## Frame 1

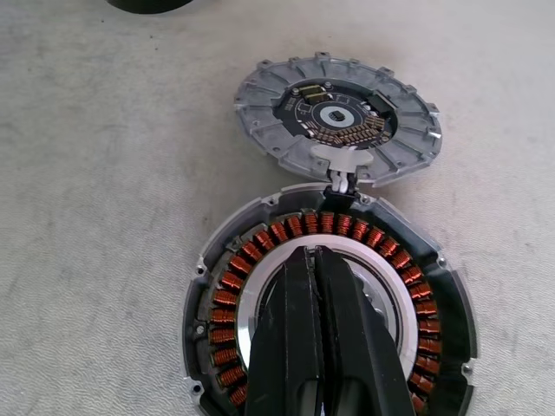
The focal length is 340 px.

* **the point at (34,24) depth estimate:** 17 centimeters
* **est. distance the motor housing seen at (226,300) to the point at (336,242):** 4 centimeters
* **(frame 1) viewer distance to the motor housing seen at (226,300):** 11 centimeters
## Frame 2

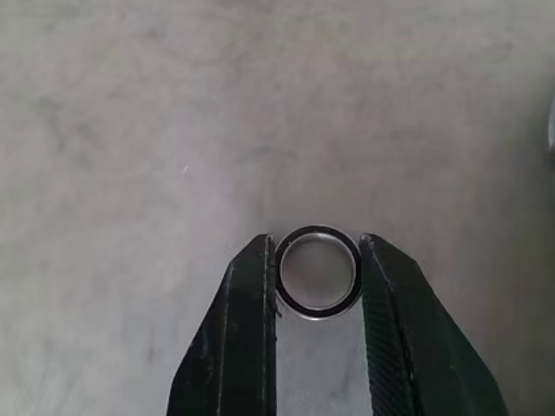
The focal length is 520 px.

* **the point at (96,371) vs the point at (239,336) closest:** the point at (239,336)
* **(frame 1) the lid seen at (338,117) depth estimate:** 15 centimeters
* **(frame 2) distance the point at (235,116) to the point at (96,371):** 6 centimeters
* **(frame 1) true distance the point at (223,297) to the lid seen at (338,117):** 9 centimeters
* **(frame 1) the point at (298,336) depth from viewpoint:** 7 centimeters
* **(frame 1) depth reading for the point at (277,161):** 13 centimeters
